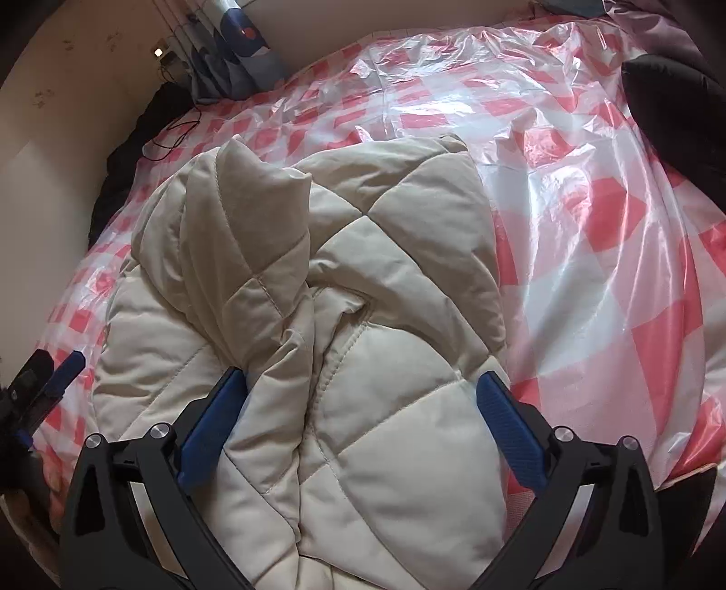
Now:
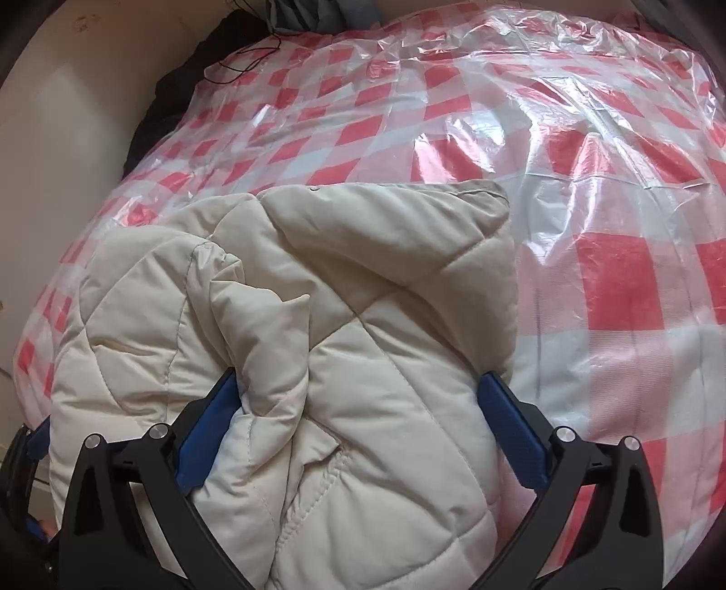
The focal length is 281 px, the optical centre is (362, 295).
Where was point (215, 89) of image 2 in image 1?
[152, 166]
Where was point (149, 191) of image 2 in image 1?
[109, 262]
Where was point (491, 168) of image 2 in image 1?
hidden
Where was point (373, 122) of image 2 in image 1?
hidden
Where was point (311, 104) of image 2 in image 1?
hidden
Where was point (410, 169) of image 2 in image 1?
hidden
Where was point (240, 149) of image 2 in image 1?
hidden
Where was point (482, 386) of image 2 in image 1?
on the gripper
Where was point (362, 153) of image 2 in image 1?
hidden
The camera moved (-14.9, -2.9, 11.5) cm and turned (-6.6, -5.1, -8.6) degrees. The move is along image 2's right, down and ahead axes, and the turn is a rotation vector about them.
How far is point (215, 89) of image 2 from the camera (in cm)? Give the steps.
Match in image 1: (152, 166)
Lens distortion: too large to triangulate
Depth by eye ≈ 50.7 cm
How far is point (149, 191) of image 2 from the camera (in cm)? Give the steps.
Match in image 1: (109, 262)
Lens distortion: too large to triangulate
Depth by eye ≈ 40.1 cm
